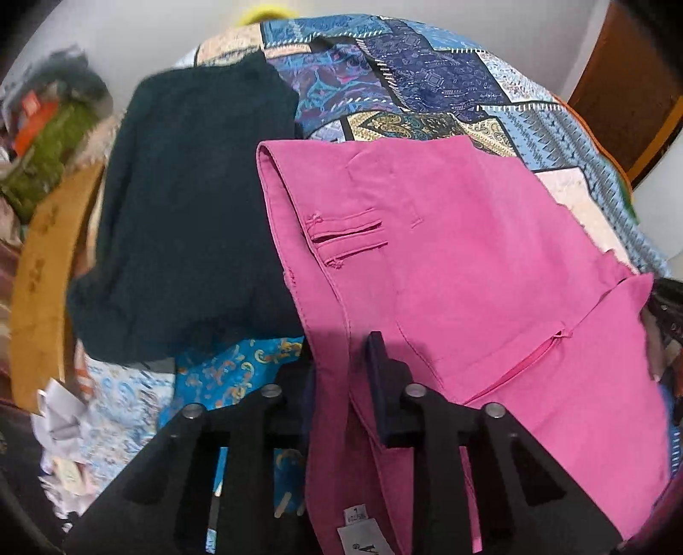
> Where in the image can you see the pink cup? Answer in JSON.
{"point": null}
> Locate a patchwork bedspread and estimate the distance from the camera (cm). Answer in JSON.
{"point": [427, 81], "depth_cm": 32}
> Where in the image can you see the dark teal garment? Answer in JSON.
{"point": [187, 222]}
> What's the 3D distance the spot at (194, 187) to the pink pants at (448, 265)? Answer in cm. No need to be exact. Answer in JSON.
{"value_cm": 18}
